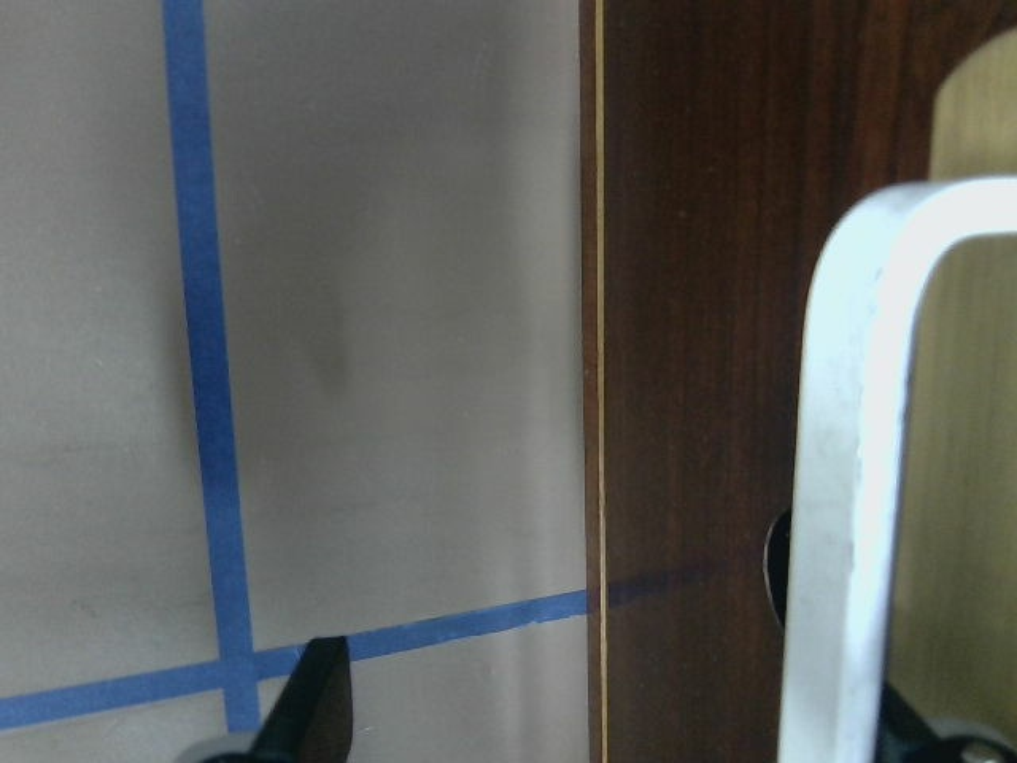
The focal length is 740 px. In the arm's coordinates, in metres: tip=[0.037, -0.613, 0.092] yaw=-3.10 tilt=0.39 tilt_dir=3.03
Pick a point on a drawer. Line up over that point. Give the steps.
Drawer: pixel (699, 317)
Spot straight below the gripper: (445, 512)
Gap right in the image: about 0.051 m
Gap up in the image: about 0.068 m
Image right, in the arm's axes = (cos(yaw), sin(yaw)) = (cos(-3.10), sin(-3.10)) = (-0.999, -0.042)
Image up, in the arm's axes = (-sin(yaw), cos(yaw)) = (0.042, -0.999)
Move = gap right * image right + gap up * image up = 0.051 * (-0.999, -0.042) + 0.068 * (0.042, -0.999) = (-0.048, -0.070) m
Target = tip + move = (0.037, -0.613) + (-0.048, -0.070) = (-0.011, -0.683) m
Length of the move = sqrt((-0.048)^2 + (-0.070)^2) = 0.085 m
Lined up before the move (within 0.02 m)? 0.085 >= 0.02, so no
